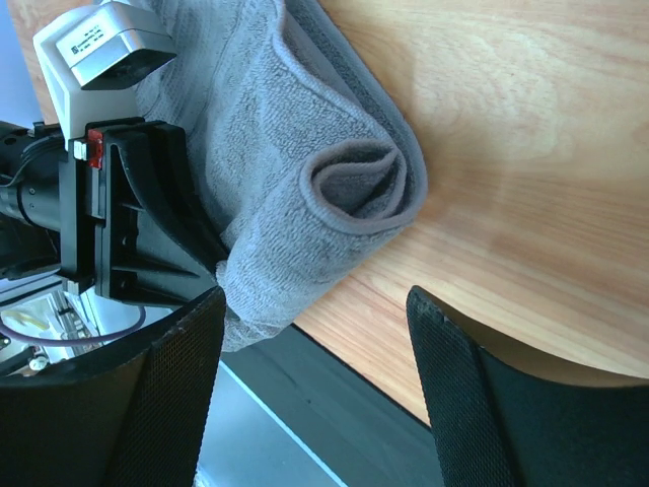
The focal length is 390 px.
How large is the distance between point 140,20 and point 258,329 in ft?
0.548

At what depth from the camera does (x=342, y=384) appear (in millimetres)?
264

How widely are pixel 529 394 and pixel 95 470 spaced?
74mm

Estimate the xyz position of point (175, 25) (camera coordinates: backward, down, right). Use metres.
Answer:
(-0.219, -0.122, -0.081)

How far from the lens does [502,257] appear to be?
154 mm

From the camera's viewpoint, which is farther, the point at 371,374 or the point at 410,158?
the point at 371,374

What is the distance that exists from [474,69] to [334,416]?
9.55 inches

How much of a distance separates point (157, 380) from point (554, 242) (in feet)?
0.438

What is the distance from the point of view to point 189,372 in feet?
0.346

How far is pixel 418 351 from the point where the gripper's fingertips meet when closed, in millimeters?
42

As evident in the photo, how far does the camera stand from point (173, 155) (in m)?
0.240

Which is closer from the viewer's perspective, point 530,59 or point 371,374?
point 530,59

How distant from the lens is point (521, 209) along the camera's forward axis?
0.142 m

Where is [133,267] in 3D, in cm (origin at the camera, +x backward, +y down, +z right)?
(-22.8, 1.5, -10.9)

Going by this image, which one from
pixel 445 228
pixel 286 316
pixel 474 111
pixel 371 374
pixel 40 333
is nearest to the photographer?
pixel 474 111

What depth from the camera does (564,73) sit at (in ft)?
0.389

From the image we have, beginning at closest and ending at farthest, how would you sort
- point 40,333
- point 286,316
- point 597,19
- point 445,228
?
point 597,19 → point 445,228 → point 286,316 → point 40,333

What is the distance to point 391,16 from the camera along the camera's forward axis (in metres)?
0.151

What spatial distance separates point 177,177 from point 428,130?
0.157m

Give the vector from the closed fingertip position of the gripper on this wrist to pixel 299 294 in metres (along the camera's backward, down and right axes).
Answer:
(-0.023, 0.003, -0.008)

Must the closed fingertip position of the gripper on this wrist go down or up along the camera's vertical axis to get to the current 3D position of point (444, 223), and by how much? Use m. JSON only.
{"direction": "up", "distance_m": 0.028}

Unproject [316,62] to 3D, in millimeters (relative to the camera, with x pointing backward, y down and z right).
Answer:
(-167, -76, -1)

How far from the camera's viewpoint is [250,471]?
463 mm

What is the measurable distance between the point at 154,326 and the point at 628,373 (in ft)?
0.513

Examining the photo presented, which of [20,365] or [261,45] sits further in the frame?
[20,365]

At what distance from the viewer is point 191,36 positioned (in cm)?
21.4

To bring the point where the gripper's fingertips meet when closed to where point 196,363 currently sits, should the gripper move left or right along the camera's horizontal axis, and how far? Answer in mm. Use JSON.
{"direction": "left", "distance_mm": 34}
